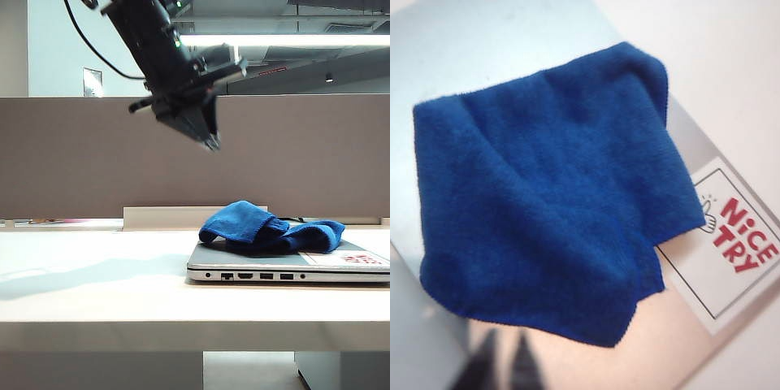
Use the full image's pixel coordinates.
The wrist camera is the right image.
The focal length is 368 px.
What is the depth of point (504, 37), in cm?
28.6
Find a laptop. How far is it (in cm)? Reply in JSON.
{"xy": [398, 80], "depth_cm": 26.7}
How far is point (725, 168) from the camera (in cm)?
27.5
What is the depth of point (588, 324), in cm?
20.7
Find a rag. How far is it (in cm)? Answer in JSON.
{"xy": [544, 211], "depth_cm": 19.5}
